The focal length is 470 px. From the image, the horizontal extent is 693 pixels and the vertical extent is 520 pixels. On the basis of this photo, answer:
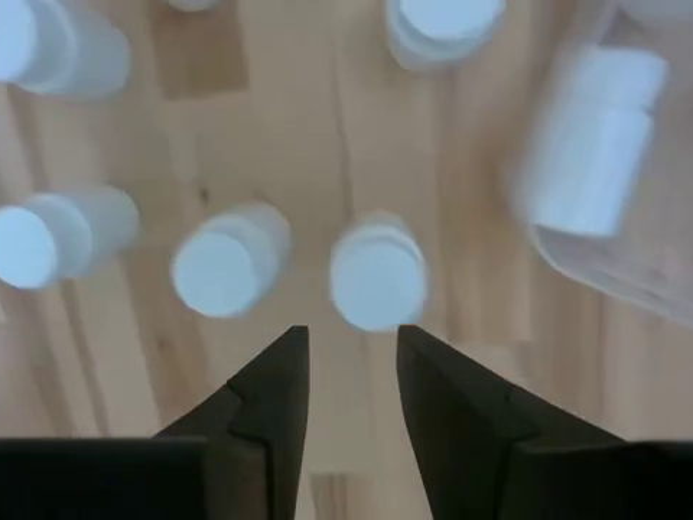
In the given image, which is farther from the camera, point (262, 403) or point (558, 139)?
point (558, 139)

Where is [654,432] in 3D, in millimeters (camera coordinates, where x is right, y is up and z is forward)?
(166, -93, 264)

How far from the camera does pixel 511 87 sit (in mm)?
223

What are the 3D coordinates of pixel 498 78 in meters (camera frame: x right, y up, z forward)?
(0.070, 0.084, 0.223)

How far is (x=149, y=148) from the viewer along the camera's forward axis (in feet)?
0.788

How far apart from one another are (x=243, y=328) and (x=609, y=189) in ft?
0.622

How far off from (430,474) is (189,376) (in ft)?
0.722

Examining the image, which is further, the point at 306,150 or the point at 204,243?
the point at 306,150

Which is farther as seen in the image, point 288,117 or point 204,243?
point 288,117

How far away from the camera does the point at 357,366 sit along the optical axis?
26.5 centimetres

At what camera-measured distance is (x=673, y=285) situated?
0.796 ft

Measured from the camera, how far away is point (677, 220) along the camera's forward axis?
9.23 inches

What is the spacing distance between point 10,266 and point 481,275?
0.219 metres

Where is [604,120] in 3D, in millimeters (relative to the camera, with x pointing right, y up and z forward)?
(97, 53, 185)

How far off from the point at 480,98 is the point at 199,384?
0.718ft

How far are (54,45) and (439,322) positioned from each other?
217mm

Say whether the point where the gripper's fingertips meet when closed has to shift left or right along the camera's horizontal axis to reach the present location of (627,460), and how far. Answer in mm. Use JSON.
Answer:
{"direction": "right", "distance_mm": 21}

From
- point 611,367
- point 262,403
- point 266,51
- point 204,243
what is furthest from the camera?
point 611,367

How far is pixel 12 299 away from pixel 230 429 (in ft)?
0.924

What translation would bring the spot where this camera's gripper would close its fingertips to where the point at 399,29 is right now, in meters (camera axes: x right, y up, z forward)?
(0.017, 0.102, 0.060)

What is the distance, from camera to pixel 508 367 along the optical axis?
259 mm

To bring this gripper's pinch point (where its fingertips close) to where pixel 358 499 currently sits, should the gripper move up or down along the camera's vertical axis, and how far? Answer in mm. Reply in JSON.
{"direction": "down", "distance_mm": 129}

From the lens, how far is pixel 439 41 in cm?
15.7

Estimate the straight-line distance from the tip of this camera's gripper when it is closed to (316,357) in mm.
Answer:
161

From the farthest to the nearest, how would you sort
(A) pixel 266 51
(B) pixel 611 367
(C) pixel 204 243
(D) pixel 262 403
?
(B) pixel 611 367, (A) pixel 266 51, (C) pixel 204 243, (D) pixel 262 403

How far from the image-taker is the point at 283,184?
24.1cm

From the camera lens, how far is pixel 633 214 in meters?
0.235
